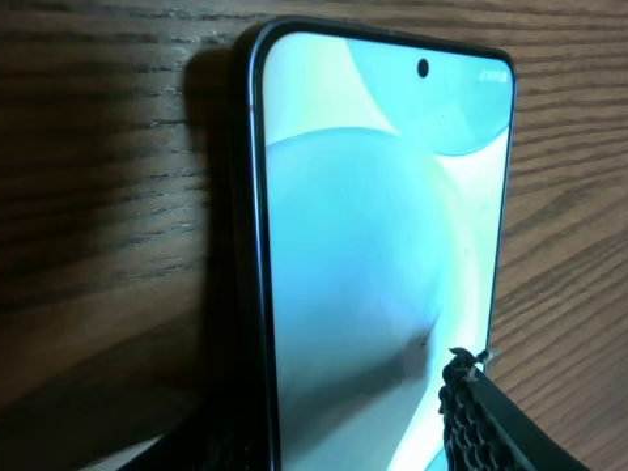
(1) how far should the hand go to the side and up or down to be in front of the phone at pixel x=374, y=106
A rough figure will do. Tell me briefly.
Solution: You'd go 8 millimeters right and 59 millimeters up.
(2) How far past the fingertips, in the pointing direction, is the phone at pixel x=374, y=106? A rough figure will do. Tell me briefly.
Solution: It's 14 millimeters.
